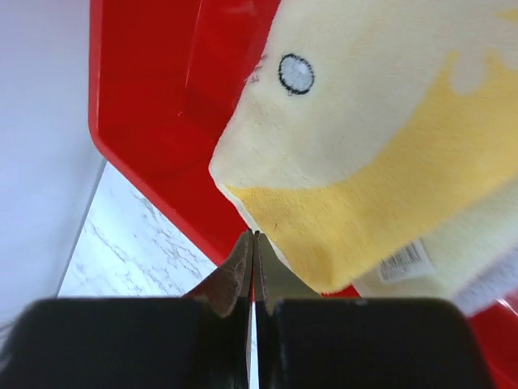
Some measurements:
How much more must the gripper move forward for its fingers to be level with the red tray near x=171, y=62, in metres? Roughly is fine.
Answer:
Approximately 0.15 metres
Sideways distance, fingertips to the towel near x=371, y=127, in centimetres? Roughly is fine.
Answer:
5 centimetres to the right
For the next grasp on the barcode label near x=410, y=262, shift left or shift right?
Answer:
Right
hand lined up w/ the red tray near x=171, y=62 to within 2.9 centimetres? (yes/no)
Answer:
No
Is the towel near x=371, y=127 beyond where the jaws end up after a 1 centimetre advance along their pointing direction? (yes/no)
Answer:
Yes
